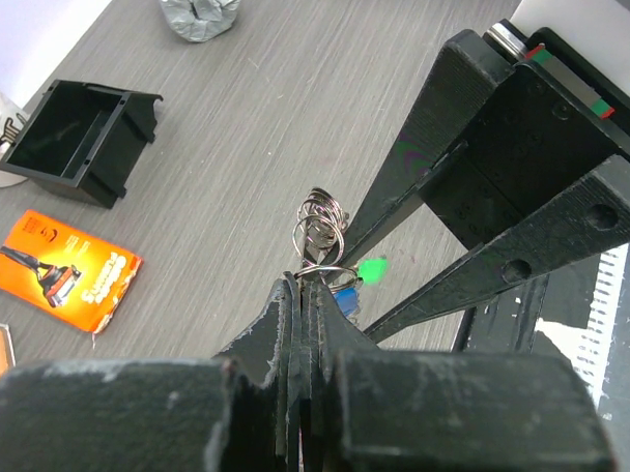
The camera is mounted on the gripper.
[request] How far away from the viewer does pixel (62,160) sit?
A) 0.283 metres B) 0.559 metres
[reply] B) 0.559 metres
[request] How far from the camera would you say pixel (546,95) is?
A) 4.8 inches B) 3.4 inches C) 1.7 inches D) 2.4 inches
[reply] A) 4.8 inches
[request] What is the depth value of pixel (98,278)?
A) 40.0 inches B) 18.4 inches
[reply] B) 18.4 inches
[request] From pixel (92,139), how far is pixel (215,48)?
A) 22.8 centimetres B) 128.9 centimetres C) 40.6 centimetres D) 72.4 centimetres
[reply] A) 22.8 centimetres
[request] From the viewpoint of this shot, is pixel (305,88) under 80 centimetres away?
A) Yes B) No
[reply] A) Yes
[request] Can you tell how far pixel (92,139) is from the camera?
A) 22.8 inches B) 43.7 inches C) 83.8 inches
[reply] A) 22.8 inches
